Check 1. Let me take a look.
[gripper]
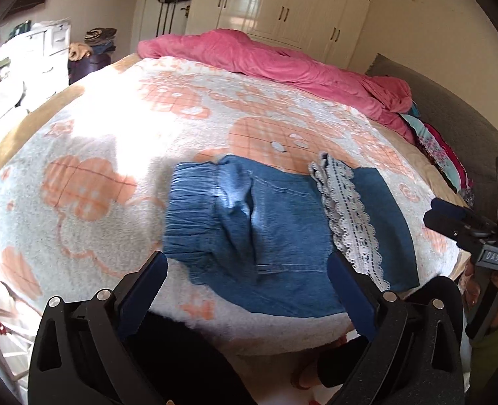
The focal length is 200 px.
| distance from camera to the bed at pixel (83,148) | 209 mm |
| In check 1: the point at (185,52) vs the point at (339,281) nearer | the point at (339,281) |
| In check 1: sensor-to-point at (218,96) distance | 450 mm |
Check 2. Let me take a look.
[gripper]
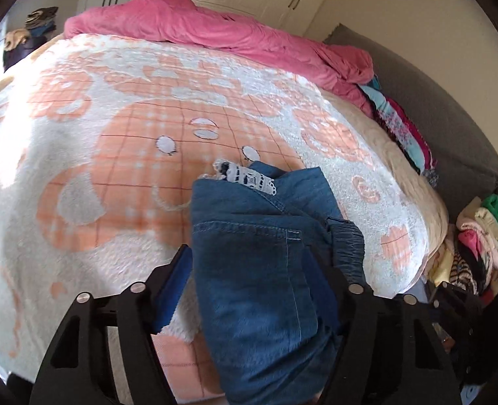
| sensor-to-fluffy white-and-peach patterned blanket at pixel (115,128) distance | 201 mm |
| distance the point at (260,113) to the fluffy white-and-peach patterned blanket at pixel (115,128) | 258 mm |
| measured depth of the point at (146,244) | 147 mm |
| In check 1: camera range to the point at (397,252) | 235 mm |
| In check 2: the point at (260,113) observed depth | 357 mm |
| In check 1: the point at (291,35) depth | 1977 mm |
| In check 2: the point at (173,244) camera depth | 158 mm |
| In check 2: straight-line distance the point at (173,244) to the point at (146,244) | 23 mm |
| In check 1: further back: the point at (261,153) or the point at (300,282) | the point at (261,153) |
